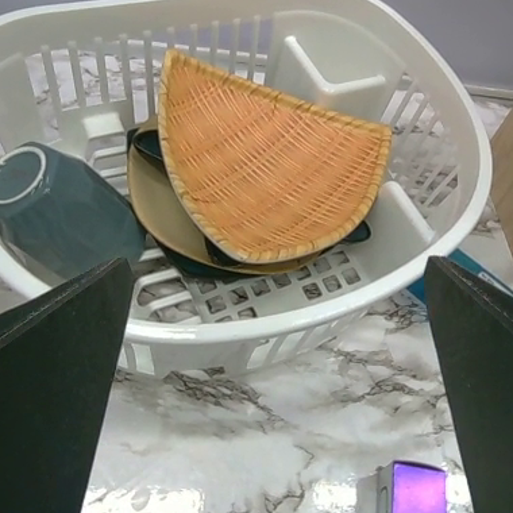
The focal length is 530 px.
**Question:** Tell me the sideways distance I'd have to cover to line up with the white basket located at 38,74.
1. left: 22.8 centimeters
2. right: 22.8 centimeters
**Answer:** 1

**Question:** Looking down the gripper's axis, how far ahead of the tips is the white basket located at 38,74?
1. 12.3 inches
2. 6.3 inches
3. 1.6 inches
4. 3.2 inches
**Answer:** 1

